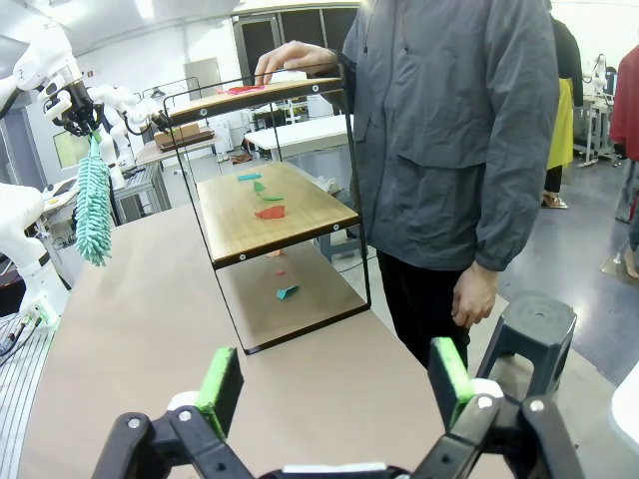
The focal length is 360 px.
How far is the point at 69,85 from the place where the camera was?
66.2cm

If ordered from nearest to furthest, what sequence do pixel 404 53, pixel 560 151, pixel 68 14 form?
pixel 404 53
pixel 560 151
pixel 68 14

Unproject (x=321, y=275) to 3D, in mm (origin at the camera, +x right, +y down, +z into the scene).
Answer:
(3, 52, 661)

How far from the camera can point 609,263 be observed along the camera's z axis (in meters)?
1.69

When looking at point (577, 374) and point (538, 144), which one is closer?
point (538, 144)

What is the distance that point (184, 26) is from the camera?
17.263 feet

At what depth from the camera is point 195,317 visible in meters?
0.60

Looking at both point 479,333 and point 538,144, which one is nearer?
point 538,144

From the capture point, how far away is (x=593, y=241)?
1.93m

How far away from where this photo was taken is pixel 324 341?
19.90 inches

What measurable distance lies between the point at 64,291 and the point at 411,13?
116.3 cm

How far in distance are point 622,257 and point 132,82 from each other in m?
6.85

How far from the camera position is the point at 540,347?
2.989 ft

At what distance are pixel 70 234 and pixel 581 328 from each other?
3.28m

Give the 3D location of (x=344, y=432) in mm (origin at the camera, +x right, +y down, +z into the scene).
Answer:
(28, 208, 367)

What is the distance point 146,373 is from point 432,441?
0.42 meters

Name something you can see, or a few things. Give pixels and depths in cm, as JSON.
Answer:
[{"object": "dark stool", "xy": [523, 325], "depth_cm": 97.9}, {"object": "duster", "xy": [95, 199], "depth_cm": 70.0}]

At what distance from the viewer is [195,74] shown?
18.815ft
